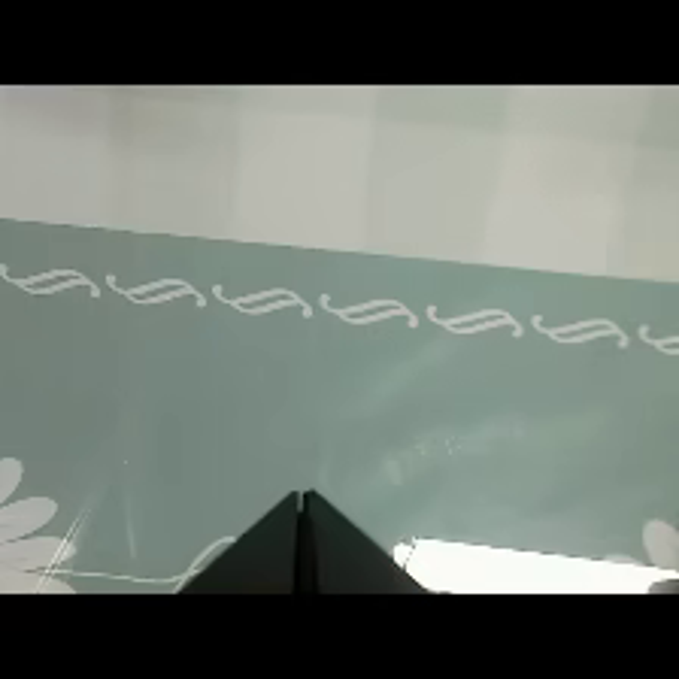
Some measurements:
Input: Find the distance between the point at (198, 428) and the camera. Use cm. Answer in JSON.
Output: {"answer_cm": 26.4}
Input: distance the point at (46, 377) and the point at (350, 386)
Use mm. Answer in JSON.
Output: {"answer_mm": 113}
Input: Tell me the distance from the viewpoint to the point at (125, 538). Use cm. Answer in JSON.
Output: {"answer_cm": 28.5}
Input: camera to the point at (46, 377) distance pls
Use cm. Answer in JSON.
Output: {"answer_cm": 25.9}
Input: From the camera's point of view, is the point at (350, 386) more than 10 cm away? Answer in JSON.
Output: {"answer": true}
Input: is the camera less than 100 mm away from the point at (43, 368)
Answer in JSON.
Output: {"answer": false}
